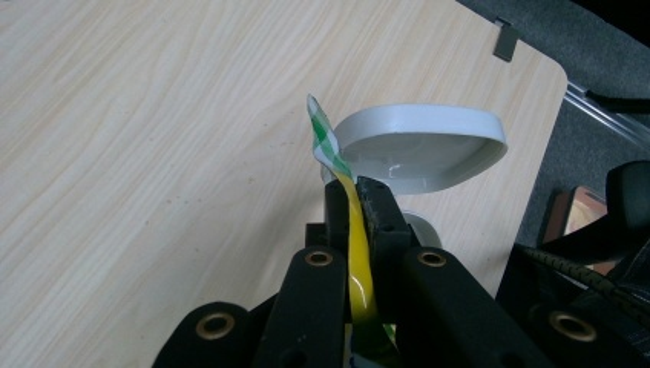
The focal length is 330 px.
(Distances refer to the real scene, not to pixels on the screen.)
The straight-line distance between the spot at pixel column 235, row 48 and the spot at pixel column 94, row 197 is eighteen centimetres.
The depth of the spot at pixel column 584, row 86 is one hundred twenty-six centimetres.
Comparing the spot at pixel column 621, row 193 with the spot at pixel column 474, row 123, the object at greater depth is the spot at pixel column 621, row 193.
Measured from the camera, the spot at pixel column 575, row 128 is one hundred twenty centimetres away.
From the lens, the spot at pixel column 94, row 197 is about twenty-six centimetres away.
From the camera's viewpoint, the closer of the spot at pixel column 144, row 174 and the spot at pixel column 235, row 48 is the spot at pixel column 144, row 174.
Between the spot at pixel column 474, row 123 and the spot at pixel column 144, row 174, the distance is twenty-five centimetres.
